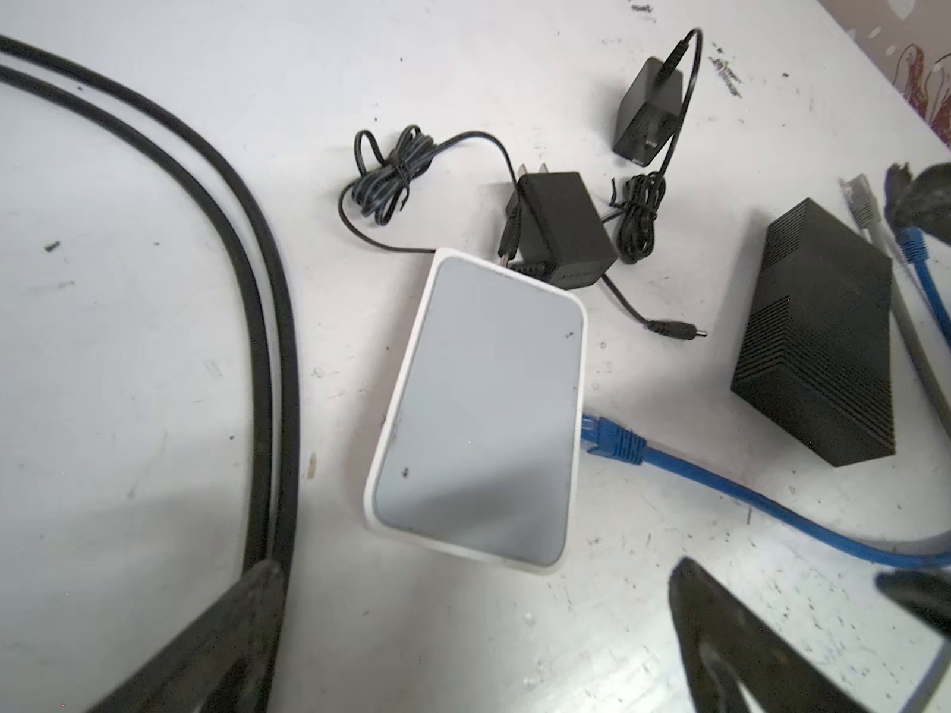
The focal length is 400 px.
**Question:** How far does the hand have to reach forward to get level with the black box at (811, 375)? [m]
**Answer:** 0.100 metres

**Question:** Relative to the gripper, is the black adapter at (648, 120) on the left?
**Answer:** nope

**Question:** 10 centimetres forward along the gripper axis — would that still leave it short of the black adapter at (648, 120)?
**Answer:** yep

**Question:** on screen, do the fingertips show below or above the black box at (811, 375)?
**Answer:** below

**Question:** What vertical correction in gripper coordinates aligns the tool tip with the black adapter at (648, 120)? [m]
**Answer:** 0.094 metres up

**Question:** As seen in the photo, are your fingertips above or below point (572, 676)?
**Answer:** above

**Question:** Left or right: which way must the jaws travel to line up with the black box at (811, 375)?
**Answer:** right

